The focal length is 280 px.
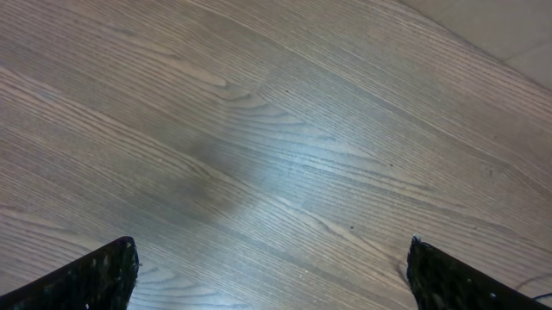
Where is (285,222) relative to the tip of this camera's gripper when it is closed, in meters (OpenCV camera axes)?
(0.014, 0.068, 0.328)

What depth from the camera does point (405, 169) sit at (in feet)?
1.488

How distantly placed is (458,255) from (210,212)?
1.352 feet

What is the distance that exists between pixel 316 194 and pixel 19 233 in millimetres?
412

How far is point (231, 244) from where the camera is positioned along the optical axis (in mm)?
412

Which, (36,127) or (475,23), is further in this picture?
(475,23)

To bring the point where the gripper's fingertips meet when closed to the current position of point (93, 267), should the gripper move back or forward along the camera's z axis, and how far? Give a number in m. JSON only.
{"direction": "back", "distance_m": 0.022}

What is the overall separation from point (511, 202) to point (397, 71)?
306 millimetres

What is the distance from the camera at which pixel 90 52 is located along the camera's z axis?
1.277 feet

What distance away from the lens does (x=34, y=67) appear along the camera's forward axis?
0.379 meters

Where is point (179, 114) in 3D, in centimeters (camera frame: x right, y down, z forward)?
(-14.1, -6.0, 40.5)

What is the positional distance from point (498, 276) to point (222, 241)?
0.470 metres

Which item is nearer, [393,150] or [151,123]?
[151,123]

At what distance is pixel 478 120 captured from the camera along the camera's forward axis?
1.557ft

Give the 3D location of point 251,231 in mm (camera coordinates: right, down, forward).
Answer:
(-38, 112, 416)

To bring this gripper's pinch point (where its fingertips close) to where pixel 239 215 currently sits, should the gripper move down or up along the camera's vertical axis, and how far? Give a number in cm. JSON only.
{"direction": "down", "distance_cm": 5.5}

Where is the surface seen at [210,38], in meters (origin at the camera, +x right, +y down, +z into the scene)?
(-0.098, -0.174, 0.414)

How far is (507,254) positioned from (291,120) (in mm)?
440

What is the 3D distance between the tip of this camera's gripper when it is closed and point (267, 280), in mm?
358

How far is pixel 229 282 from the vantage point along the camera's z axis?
411 millimetres

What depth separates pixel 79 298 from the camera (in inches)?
2.71

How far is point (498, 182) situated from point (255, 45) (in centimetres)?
46.8

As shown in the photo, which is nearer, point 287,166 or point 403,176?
point 287,166

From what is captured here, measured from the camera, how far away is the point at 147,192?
15.60 inches

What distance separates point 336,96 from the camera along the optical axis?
43.9cm
